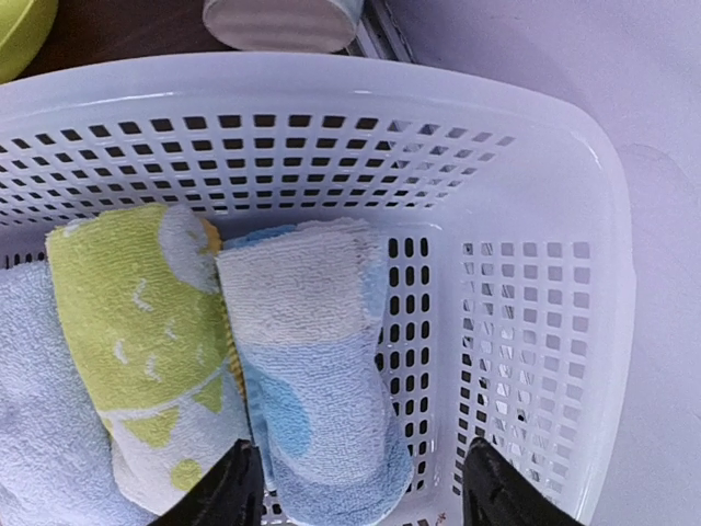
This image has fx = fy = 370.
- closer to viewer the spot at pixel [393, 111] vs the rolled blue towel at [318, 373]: spot at pixel [393, 111]
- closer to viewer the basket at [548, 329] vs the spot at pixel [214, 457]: spot at pixel [214, 457]
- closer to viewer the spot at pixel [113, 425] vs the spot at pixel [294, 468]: spot at pixel [113, 425]
